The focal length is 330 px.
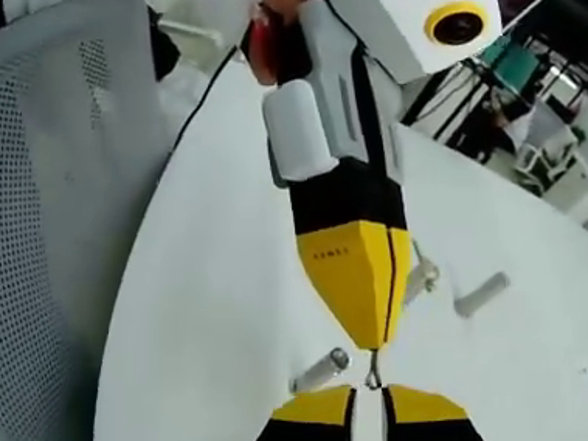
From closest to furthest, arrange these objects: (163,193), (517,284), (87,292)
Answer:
(87,292)
(163,193)
(517,284)

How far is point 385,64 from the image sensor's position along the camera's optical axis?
0.140 m

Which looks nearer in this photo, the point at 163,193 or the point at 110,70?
the point at 110,70

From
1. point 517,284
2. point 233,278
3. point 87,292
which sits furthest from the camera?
point 517,284

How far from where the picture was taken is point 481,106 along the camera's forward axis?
1930mm

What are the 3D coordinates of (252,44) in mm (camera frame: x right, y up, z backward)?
(-24, 87, -146)

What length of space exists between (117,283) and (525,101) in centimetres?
209.3

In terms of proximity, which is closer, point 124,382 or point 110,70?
point 124,382

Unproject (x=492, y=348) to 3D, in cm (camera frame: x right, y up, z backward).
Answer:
(21.2, -13.9, -29.0)

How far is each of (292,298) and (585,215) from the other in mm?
3599

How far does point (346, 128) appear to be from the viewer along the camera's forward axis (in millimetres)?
105

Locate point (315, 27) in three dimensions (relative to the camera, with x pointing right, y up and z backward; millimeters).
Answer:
(5, 68, -102)

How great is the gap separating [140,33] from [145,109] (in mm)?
71

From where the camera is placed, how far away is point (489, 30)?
4.25 inches

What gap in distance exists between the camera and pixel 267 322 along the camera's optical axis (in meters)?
0.235

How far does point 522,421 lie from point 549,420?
62mm

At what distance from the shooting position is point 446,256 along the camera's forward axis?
0.366 metres

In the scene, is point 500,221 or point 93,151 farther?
point 500,221

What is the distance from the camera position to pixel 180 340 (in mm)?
202

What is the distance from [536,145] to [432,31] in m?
2.869

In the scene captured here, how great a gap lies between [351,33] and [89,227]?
0.683 ft

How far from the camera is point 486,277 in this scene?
37.0 centimetres

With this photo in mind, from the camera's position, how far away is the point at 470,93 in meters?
1.609
